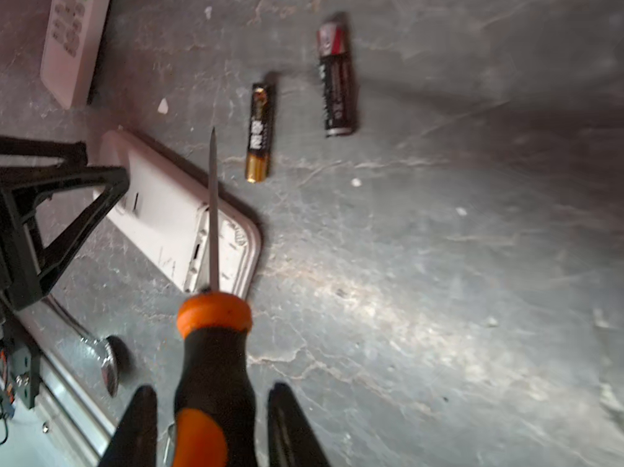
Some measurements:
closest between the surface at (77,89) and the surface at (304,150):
The surface at (304,150).
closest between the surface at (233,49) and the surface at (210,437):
The surface at (210,437).
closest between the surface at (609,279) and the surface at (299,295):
The surface at (609,279).
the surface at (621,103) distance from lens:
13.6 centimeters.
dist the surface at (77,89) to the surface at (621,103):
27.4 centimeters.
